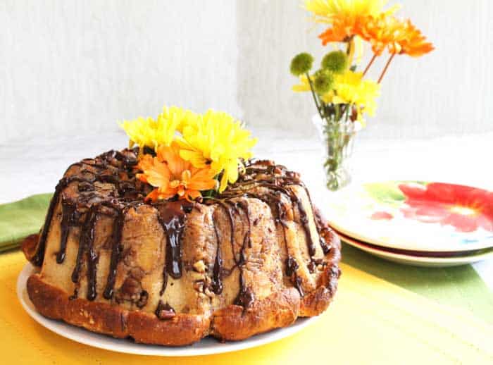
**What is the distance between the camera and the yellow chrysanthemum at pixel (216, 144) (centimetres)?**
Roughly 89.7 centimetres.

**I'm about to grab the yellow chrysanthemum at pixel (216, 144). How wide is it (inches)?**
Roughly 2.4 inches.

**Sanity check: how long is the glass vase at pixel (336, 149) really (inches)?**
Roughly 3.3 inches.

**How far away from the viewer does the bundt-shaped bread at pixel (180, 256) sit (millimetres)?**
Roughly 864 millimetres.

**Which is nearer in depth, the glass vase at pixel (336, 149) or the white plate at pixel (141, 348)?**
The white plate.

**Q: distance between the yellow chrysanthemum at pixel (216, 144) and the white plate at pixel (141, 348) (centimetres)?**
Roughly 18.5 centimetres.

